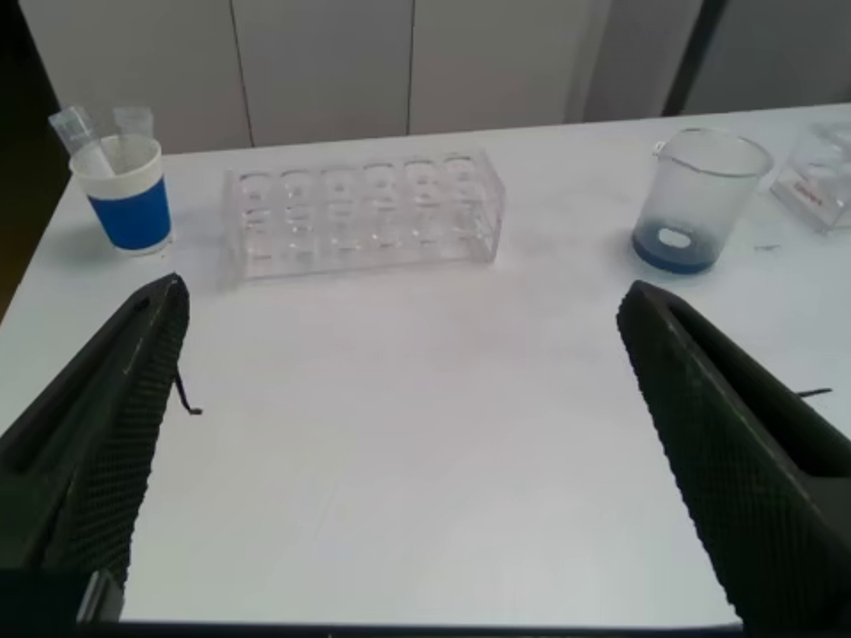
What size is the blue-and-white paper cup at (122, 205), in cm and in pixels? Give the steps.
Actual span ≈ 10.4 cm
Edge pixels: (112, 138), (129, 252)
Span in the image = √((129 - 112)² + (252 - 138)²) = 115 px
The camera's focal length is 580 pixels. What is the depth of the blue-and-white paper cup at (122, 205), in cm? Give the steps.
Distance from the camera = focal length · actual span / span in the image = 580 · 10.4 / 115 = 52.5 cm
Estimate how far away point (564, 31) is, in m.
1.081
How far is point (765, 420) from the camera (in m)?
0.082
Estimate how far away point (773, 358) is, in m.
0.435
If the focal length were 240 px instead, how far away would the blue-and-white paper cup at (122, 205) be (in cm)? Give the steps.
Distance from the camera = focal length · actual span / span in the image = 240 · 10.4 / 115 = 21.7 cm
